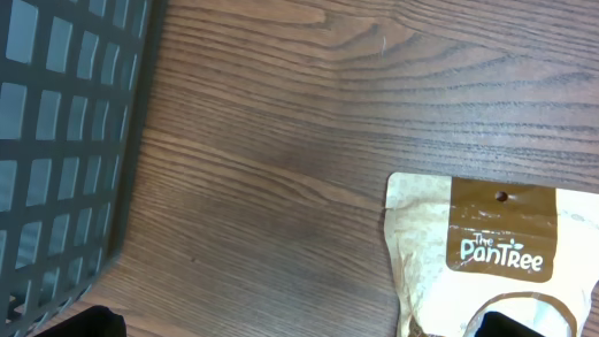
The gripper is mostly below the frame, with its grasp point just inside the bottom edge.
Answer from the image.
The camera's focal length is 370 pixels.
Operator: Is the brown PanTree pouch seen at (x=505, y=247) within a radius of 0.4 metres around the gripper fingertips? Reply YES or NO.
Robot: YES
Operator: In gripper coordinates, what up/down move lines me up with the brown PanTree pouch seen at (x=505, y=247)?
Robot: 0.067 metres down
